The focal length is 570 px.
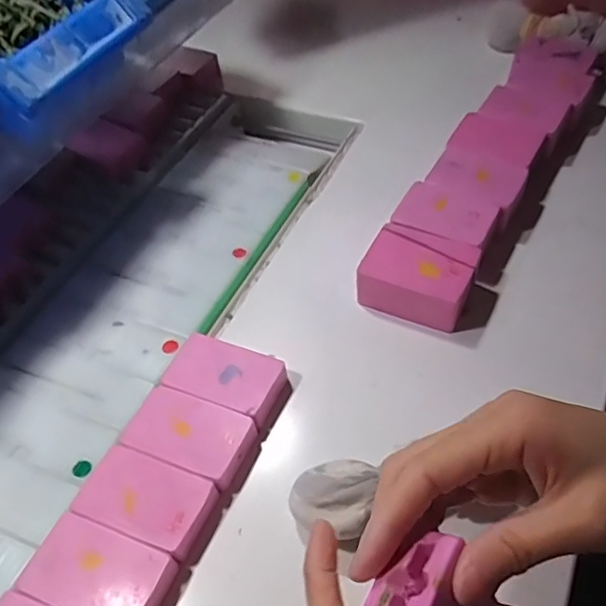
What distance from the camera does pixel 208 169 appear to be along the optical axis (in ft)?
1.681

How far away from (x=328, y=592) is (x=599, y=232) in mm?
368

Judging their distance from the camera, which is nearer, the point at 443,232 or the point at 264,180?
the point at 443,232

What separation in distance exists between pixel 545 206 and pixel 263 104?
291 millimetres

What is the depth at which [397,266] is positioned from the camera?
14.86 inches

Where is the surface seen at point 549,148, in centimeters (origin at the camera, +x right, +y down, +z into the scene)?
(19.8, -12.1, 45.8)

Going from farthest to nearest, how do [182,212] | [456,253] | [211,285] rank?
[182,212]
[211,285]
[456,253]

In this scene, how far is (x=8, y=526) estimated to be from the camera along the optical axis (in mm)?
312

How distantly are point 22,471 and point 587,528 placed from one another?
0.306 metres

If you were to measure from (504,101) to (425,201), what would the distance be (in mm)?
141

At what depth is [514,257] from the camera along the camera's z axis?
421mm

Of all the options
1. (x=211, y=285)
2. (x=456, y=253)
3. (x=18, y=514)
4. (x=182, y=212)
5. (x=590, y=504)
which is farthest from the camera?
(x=182, y=212)

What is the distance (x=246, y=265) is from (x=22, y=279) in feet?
0.544

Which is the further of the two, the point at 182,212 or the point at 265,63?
the point at 265,63

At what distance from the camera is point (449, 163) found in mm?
451

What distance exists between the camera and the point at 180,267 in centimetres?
43.4

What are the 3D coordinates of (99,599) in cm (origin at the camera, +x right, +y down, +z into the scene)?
(-10.0, 14.7, 27.0)

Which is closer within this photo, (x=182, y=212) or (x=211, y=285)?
(x=211, y=285)

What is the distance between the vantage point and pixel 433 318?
1.235ft

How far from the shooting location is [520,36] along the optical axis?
1.900 feet

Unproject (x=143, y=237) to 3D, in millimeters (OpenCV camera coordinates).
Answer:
(-121, -47, 459)

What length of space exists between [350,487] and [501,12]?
504 mm

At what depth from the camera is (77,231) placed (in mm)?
483
